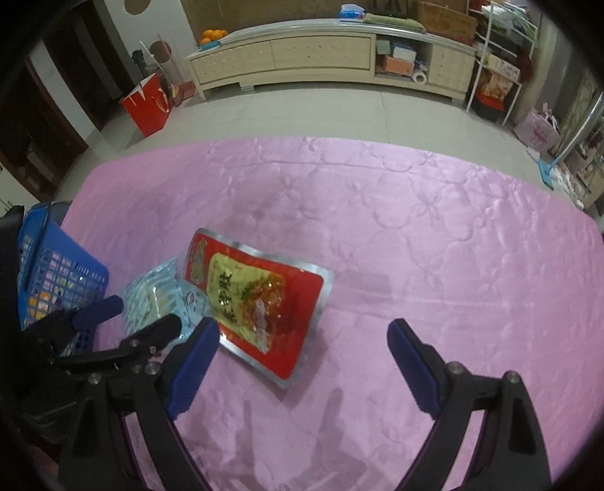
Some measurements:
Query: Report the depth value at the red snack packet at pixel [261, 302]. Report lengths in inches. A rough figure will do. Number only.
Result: 6
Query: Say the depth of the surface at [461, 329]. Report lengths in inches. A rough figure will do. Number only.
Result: 6
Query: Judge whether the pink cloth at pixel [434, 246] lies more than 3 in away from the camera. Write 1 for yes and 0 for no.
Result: 1
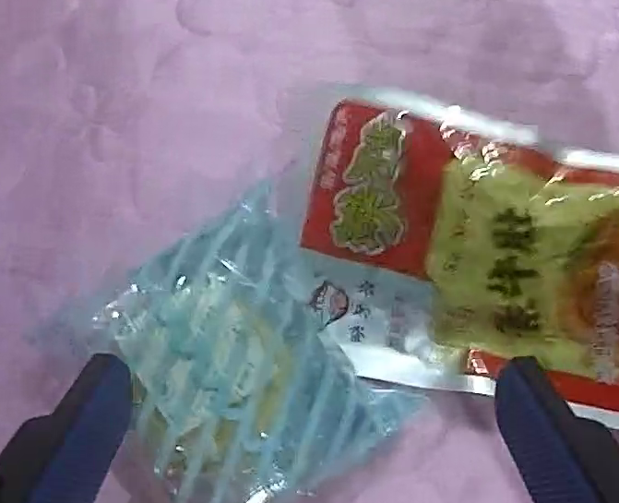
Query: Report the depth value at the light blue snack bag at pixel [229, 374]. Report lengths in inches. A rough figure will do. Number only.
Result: 5
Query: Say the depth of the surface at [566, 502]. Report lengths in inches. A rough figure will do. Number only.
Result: 3
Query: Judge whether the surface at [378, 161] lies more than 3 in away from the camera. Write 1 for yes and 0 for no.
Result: 1
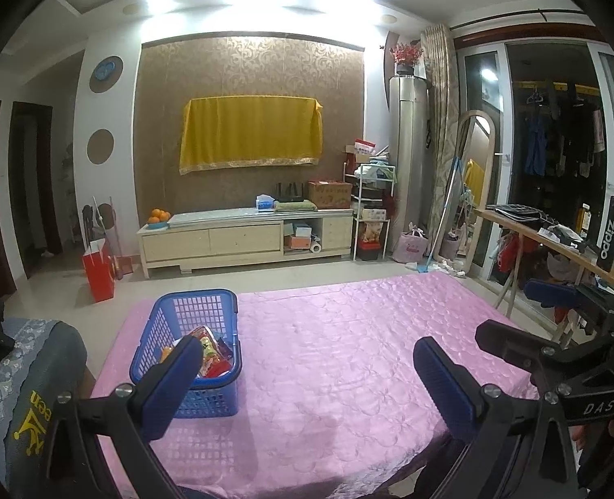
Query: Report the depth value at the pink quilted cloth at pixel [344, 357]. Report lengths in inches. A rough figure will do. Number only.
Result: 19
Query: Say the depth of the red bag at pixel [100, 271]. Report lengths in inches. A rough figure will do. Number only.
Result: 48
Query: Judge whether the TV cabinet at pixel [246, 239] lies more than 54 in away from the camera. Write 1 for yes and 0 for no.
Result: 1
